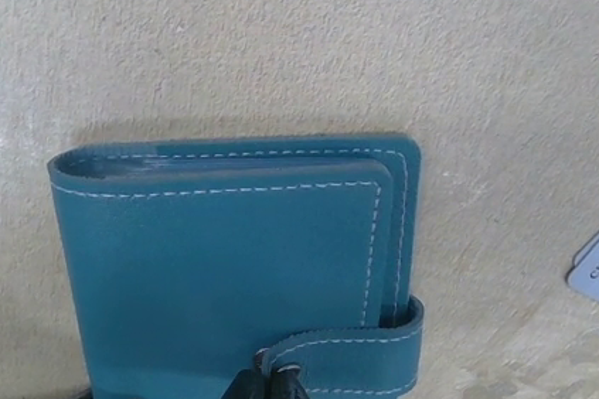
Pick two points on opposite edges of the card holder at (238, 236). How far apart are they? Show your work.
Actual size: about 8.2 cm
Edge pixels: (75, 305), (413, 299)
Apparent size = sqrt((413 - 75)^2 + (305 - 299)^2) = 338 px
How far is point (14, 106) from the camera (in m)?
0.131
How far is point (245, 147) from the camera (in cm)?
13.6
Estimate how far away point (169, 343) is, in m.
0.150
